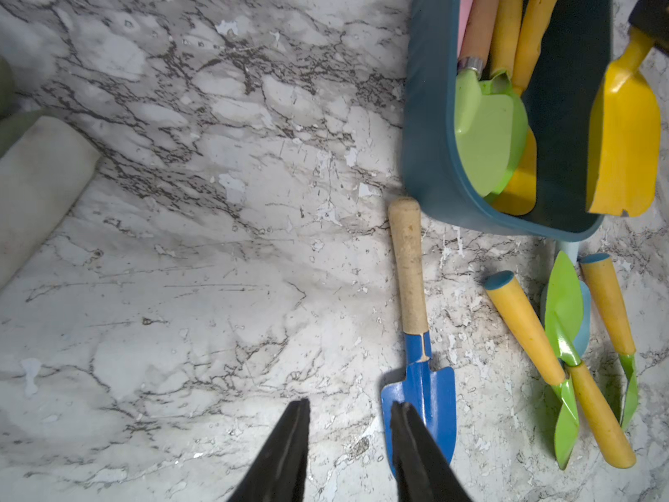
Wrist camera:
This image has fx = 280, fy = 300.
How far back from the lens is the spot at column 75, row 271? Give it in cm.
14.4 cm.

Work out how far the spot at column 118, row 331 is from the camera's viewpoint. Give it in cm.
14.9 cm.

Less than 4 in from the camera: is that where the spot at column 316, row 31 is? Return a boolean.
False

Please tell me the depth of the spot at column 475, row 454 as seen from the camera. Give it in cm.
23.0 cm.

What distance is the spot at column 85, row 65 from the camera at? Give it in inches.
5.9 in.

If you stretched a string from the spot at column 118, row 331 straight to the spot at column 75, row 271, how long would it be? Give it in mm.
34 mm.

